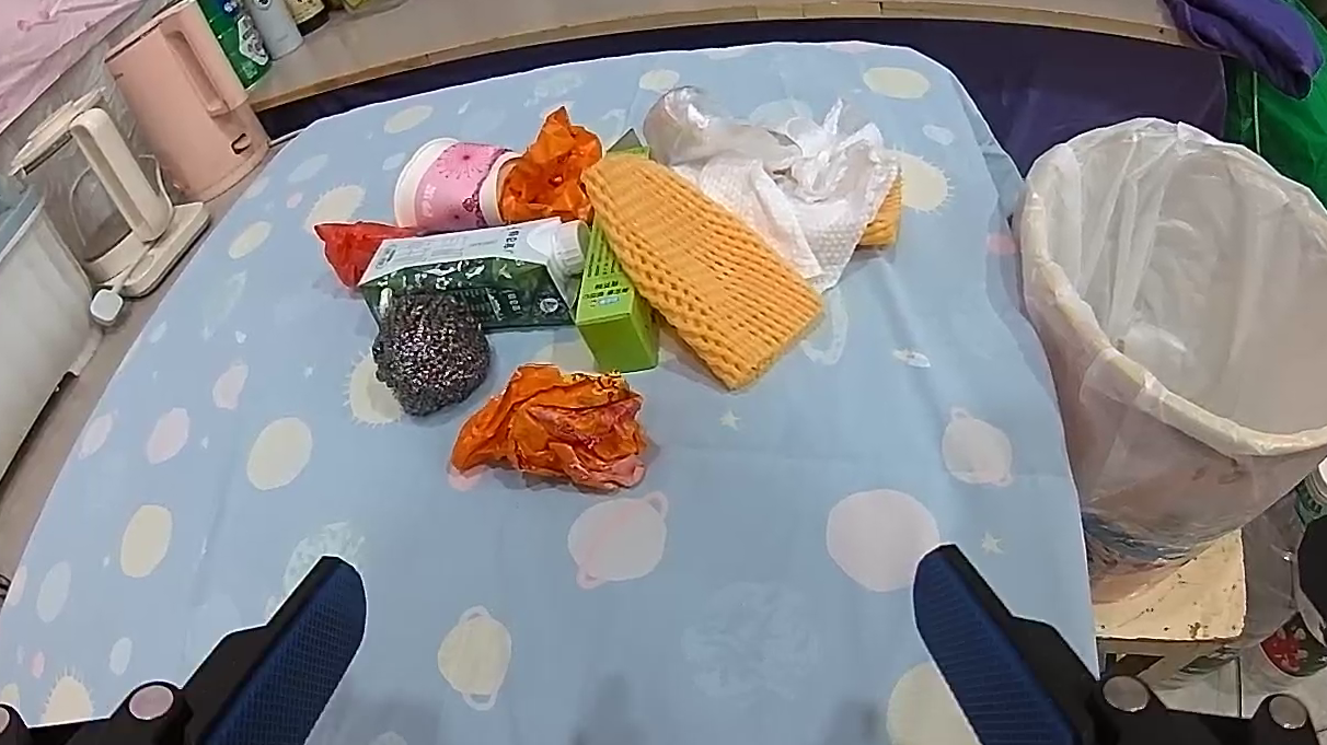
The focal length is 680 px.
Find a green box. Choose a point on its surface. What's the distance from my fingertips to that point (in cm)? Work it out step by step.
Where the fingertips would meet: pixel (632, 533), depth ≈ 13.1 cm
Green box: pixel (616, 322), depth ≈ 31.2 cm
Ahead = object depth - fingertip depth = 31.2 - 13.1 = 18.1 cm
Right of the fingertips ≈ -0.8 cm
Down from the fingertips ≈ -5.1 cm
Straight-line distance = √(ahead² + right² + down²) = √(18.1² + (-0.8)² + (-5.1)²) = 18.8 cm
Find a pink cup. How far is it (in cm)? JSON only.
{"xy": [446, 188], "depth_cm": 41.6}
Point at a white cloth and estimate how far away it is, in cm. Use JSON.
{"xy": [810, 183], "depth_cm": 35.5}
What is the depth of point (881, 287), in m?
0.341
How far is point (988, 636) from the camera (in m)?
0.080
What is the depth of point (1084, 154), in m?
0.339
